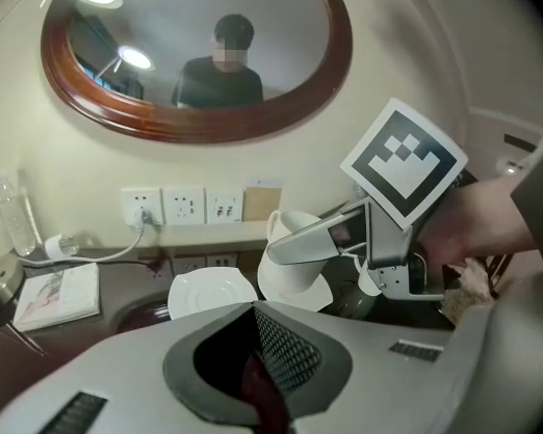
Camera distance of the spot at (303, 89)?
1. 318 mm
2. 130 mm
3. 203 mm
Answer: 1
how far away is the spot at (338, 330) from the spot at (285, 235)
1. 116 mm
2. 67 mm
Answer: 1
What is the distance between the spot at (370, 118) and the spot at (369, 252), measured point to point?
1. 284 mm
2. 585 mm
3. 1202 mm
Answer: 2
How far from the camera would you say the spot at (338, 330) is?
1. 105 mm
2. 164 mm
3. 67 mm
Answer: 3
